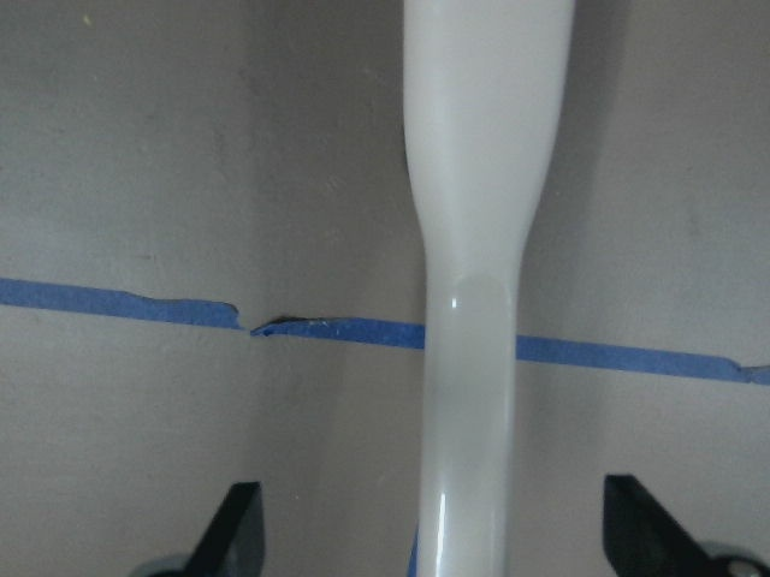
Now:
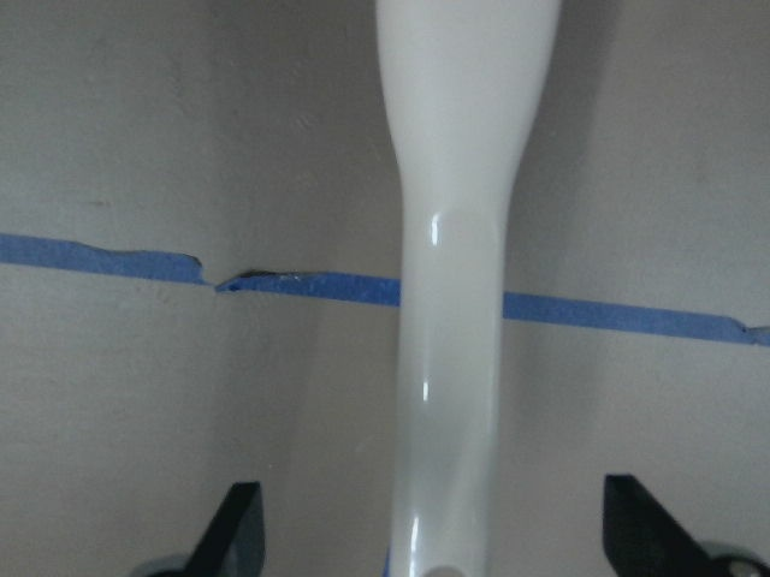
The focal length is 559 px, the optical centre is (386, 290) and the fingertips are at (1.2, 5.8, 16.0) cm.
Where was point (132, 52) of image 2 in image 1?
[181, 125]
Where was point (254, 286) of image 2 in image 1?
[285, 331]
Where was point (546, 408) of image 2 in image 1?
[556, 442]
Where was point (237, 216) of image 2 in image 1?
[271, 268]
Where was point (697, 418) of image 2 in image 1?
[697, 452]
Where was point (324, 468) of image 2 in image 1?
[346, 498]
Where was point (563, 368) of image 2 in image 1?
[571, 405]
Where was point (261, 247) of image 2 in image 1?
[292, 295]
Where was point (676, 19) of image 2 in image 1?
[668, 91]
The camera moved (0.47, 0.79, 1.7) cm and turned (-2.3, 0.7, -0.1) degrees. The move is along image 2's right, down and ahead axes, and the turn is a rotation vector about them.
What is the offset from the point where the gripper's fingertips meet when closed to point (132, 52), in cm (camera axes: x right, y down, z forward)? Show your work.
Match in image 1: (181, 125)
Lens distortion: small
With the camera's turn undone = (181, 125) rotated by (2.3, -0.7, 0.1) degrees = (171, 99)
Parallax in y = 99 − 52 = 47 px
Pixels from centre = 99 − 290 = -191 px
Depth = (focal length × move down − pixels from centre × move ahead) ÷ parallax = (559 × 0.79 − (-191) × 1.7) ÷ 47 = (441.61 − (-324.7)) ÷ 47 = 766.31 ÷ 47 = 16.3 cm
Right of the camera = (x − centre x) × depth ÷ focal length = (132 − 386) × 16.3 ÷ 559 = -7.4 cm
Down from the camera = (y − centre y) × depth ÷ focal length = (52 − 290) × 16.3 ÷ 559 = -6.9 cm
From the fingertips = (right, down, depth) − fingertips = (-7.4, -6.9, 16.3) − (1.2, 5.8, 16.0) = (-8.6, -12.7, 0.3) cm
Between the fingers? no
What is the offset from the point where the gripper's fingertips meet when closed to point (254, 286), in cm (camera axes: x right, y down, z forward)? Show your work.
Match in image 1: (285, 331)
Lens distortion: small
With the camera's turn undone = (285, 331) rotated by (2.3, -0.7, 0.1) degrees = (278, 308)
Parallax in x = 278 − 254 = 24 px
Pixels from centre = 278 − 386 = -108 px
Depth = (focal length × move right − pixels from centre × move ahead) ÷ parallax = (559 × 0.47 − (-108) × 1.7) ÷ 24 = (262.73 − (-183.6)) ÷ 24 = 446.33 ÷ 24 = 18.6 cm
Right of the camera = (x − centre x) × depth ÷ focal length = (254 − 386) × 18.6 ÷ 559 = -4.4 cm
Down from the camera = (y − centre y) × depth ÷ focal length = (286 − 290) × 18.6 ÷ 559 = -0.1 cm
From the fingertips = (right, down, depth) − fingertips = (-4.4, -0.1, 18.6) − (1.2, 5.8, 16.0) = (-5.6, -5.9, 2.6) cm
Between the fingers? no
